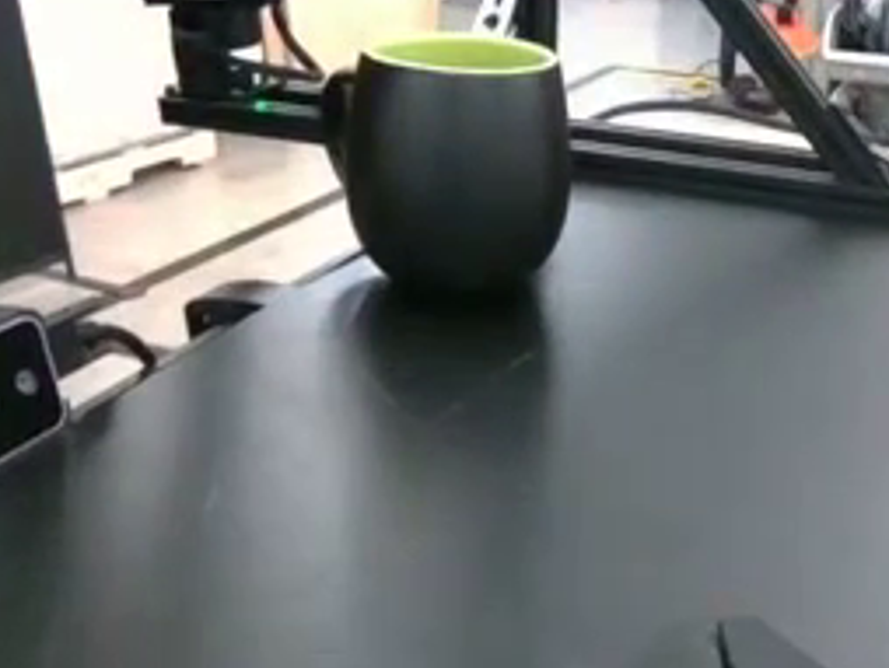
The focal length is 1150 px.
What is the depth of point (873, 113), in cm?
203.7
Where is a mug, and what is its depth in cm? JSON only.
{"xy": [442, 113], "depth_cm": 45.2}
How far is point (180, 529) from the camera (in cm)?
35.5
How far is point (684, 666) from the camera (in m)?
0.091
